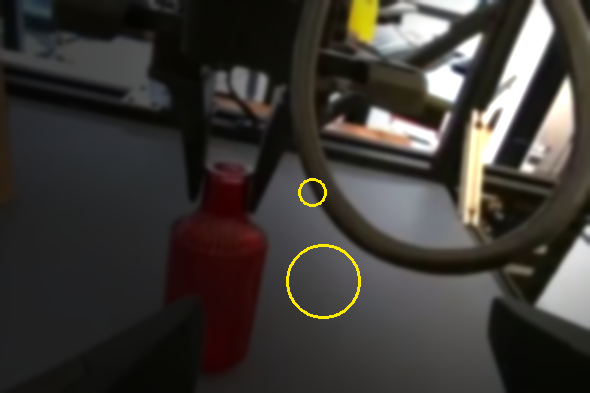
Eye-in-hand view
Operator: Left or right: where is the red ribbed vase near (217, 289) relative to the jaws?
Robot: left
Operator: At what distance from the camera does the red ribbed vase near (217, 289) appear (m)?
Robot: 0.276
